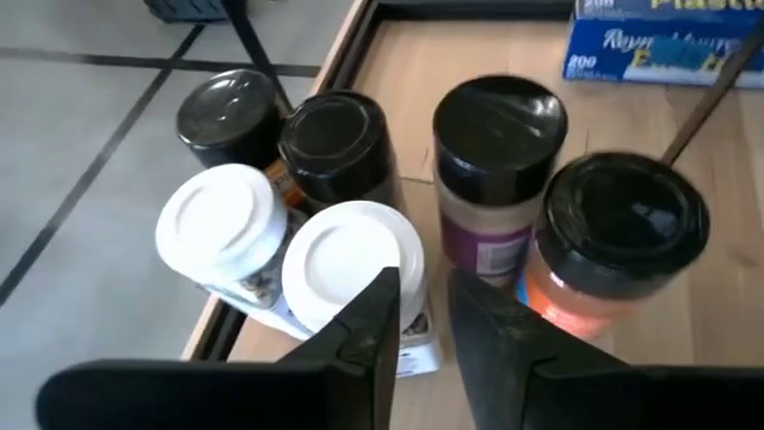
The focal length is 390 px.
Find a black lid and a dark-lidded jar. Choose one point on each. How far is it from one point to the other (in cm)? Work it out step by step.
Black lid: at (499, 123), depth ≈ 12.8 cm
Dark-lidded jar: at (336, 147), depth ≈ 14.1 cm
Offset across the image ≈ 5.6 cm
Depth offset = 14.1 - 12.8 = 1.3 cm
Distance = √(offset across the image² + depth offset²) = √(5.6² + 1.3²) = 5.7 cm
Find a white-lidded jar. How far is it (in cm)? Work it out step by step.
Position in the image: (359, 239)
Edge pixels: (283, 268), (424, 264)
Size in pixels = √((424 - 283)² + (268 - 264)²) = 141 px
Real size ≈ 4.2 cm
Depth = focal length · real size / size in pixels = 390 · 4.2 / 141 = 11.6 cm
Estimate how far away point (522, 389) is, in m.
0.060
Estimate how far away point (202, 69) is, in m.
1.708
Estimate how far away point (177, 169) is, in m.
1.444
